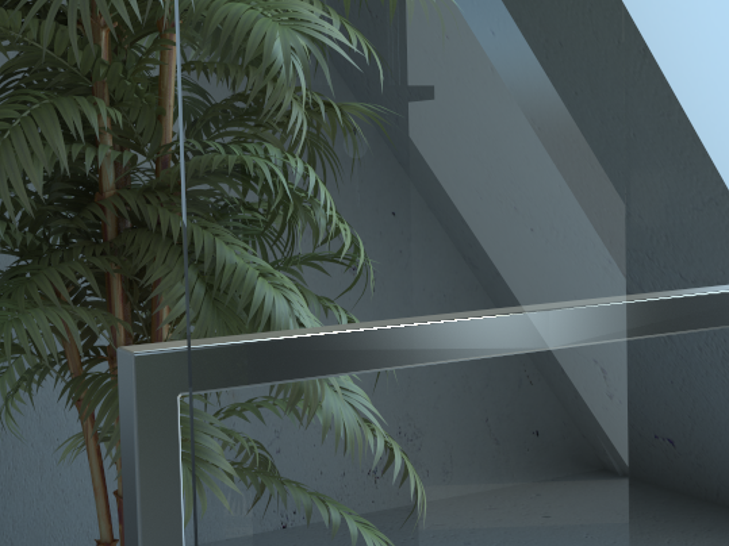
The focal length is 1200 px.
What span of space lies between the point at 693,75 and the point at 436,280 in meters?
0.24

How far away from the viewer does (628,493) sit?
31.0 inches

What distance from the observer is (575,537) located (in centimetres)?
77

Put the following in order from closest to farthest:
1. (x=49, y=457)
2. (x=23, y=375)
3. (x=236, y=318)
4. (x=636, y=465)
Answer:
(x=236, y=318) < (x=636, y=465) < (x=23, y=375) < (x=49, y=457)

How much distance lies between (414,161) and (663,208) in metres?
0.19

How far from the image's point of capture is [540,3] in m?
0.73

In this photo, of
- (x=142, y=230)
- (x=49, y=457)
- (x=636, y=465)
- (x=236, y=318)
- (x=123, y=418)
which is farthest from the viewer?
(x=49, y=457)

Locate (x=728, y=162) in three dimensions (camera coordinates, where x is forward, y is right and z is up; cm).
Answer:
(81, 24, 7)

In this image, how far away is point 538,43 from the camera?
0.73 metres

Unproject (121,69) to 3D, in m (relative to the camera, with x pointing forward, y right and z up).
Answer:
(1.68, -0.35, 0.29)

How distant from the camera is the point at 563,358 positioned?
753 millimetres

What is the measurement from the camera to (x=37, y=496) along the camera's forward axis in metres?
2.85

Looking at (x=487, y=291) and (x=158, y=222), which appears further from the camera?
(x=158, y=222)

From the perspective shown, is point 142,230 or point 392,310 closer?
point 392,310

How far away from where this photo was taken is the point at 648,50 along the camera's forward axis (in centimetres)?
77

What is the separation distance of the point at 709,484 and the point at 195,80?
45 centimetres

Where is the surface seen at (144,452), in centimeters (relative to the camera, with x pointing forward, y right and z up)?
(73, -13, -11)

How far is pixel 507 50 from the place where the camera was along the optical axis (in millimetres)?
716

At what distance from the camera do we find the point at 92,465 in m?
1.85

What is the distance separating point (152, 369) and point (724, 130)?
0.41 meters

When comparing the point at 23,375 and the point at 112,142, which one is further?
the point at 23,375

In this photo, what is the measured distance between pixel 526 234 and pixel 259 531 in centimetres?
24

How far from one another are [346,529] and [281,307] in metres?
0.13
